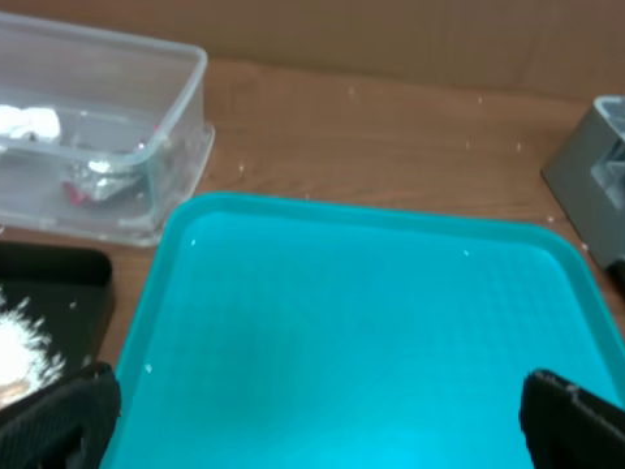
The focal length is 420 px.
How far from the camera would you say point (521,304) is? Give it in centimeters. 39.1 cm.
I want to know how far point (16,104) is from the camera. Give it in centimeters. 49.1 cm.
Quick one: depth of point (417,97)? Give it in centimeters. 61.8 cm.
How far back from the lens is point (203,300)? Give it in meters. 0.357 m.
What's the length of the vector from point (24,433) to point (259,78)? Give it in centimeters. 59.0 cm.
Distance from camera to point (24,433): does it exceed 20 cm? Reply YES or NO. NO.
